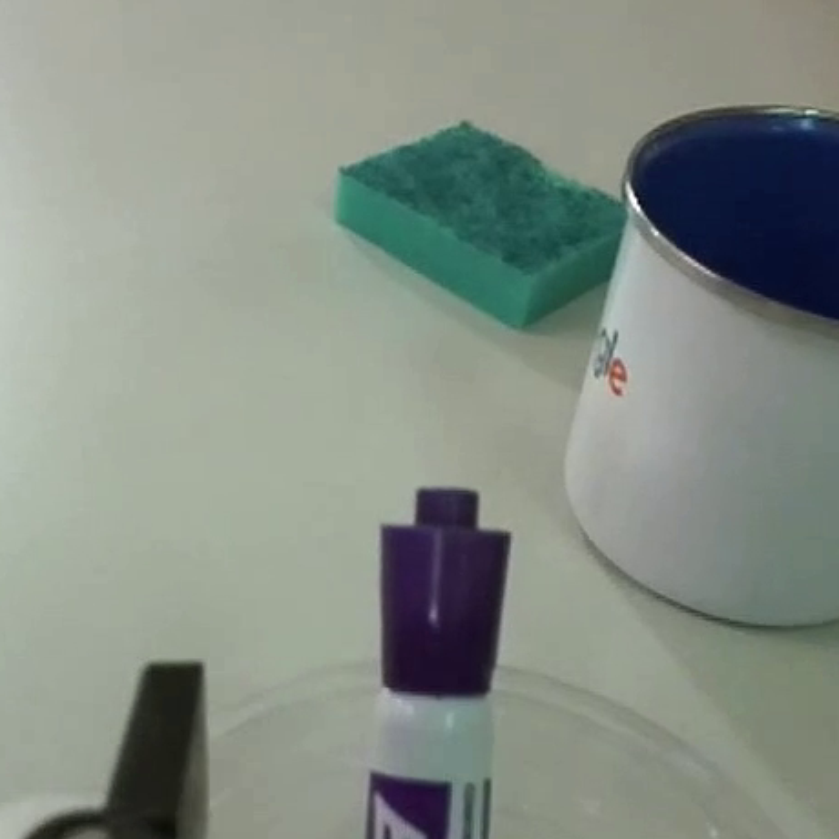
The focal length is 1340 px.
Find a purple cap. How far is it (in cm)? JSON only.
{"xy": [438, 557], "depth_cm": 18.0}
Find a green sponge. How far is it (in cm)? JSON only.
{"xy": [455, 201], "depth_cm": 43.9}
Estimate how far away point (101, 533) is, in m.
0.333
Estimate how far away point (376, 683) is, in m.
0.306
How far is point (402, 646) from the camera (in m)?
0.185
